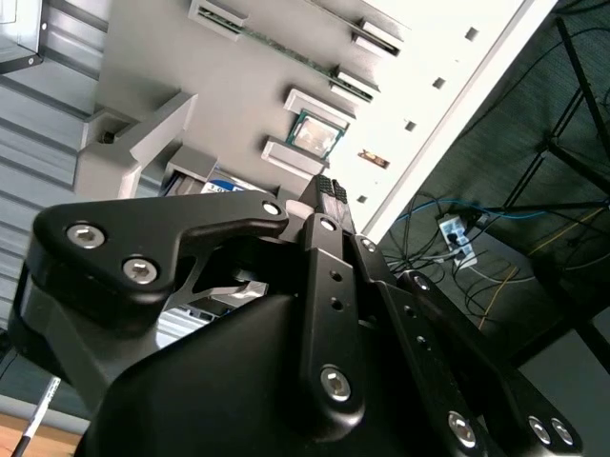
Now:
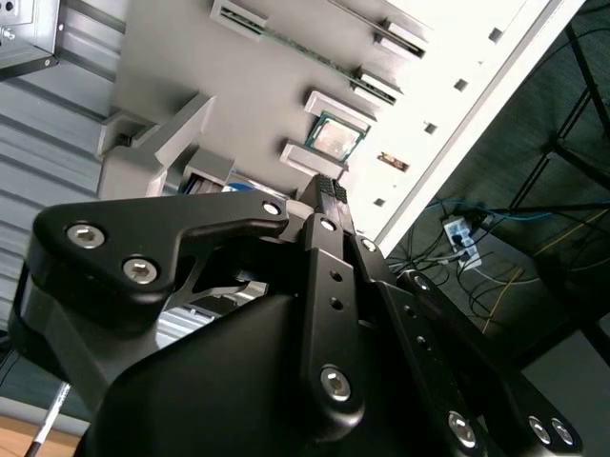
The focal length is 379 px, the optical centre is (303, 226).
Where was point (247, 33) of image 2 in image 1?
[225, 33]
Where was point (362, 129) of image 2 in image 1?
[341, 127]
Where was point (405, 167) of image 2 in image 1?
[386, 164]
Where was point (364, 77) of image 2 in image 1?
[341, 75]
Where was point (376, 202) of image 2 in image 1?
[359, 199]
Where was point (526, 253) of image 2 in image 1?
[521, 252]
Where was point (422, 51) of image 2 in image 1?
[398, 50]
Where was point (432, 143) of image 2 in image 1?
[412, 140]
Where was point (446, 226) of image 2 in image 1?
[441, 224]
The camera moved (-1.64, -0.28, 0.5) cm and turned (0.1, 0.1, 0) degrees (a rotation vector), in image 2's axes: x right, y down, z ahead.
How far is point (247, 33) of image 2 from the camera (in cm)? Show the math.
Match in image 1: (225, 33)
Lens distortion: small
Without the rotation = (225, 33) rotated by (-0.1, -0.1, 0) degrees = (224, 34)
Disparity in x = 224 − 247 = -23 px
Pixels from centre = 224 − 303 = -79 px
Depth = (focal length × move right − pixels from centre × move ahead) ÷ disparity = (379 × (-1.64) − (-79) × 0.5) ÷ (-23) = (-621.56 − (-39.5)) ÷ (-23) = -582.06 ÷ (-23) = 25.3 cm
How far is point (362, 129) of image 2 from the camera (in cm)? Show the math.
Match in image 1: (341, 127)
Lens distortion: small
Without the rotation = (341, 127) rotated by (-0.1, -0.1, 0) degrees = (340, 128)
Disparity in x = 340 − 362 = -22 px
Pixels from centre = 340 − 303 = 37 px
Depth = (focal length × move right − pixels from centre × move ahead) ÷ disparity = (379 × (-1.64) − 37 × 0.5) ÷ (-22) = (-621.56 − 18.5) ÷ (-22) = -640.06 ÷ (-22) = 29.1 cm
